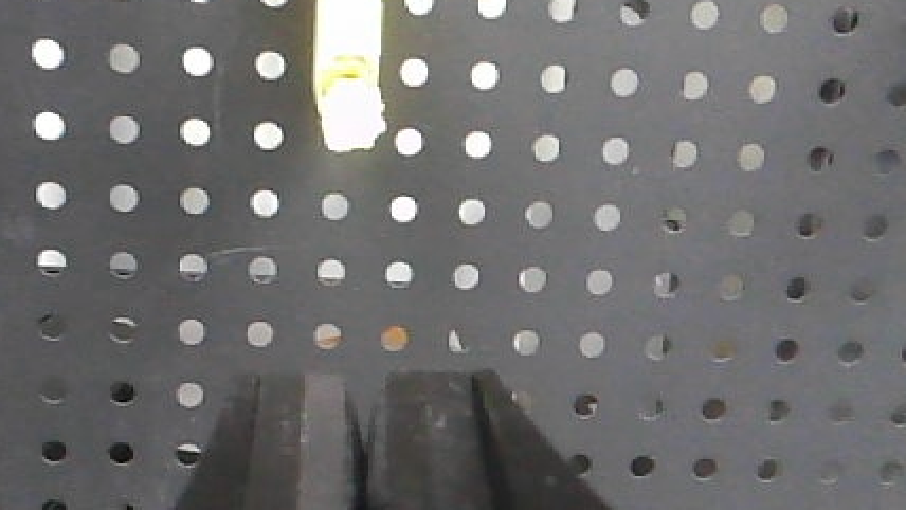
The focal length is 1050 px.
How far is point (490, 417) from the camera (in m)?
0.100
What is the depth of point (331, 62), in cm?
20.9
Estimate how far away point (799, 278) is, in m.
0.252
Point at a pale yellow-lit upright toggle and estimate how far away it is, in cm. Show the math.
Location: (348, 15)
Edges: (316, 17), (381, 20)
Apparent span = √((381 - 316)² + (20 - 17)²) = 65 px
Actual span ≈ 1.3 cm
Depth = focal length × actual span / apparent span = 1050 × 1.3 / 65 = 21.0 cm
